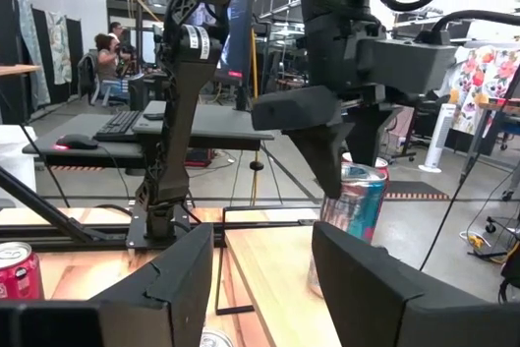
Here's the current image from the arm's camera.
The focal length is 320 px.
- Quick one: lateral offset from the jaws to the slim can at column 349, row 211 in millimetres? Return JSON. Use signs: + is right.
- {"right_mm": 99}
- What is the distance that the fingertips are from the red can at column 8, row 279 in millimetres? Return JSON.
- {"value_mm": 391}
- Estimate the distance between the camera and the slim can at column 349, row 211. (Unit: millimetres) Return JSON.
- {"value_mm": 310}
